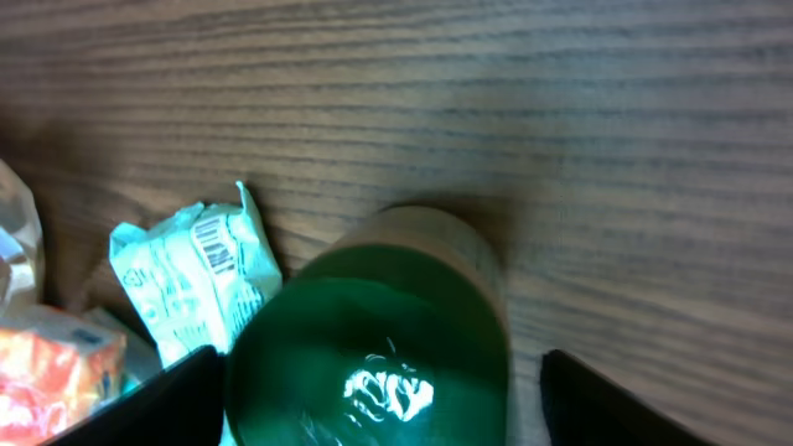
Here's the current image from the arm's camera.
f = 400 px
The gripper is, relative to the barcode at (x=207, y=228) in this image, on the right.
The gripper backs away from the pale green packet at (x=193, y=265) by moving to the right.
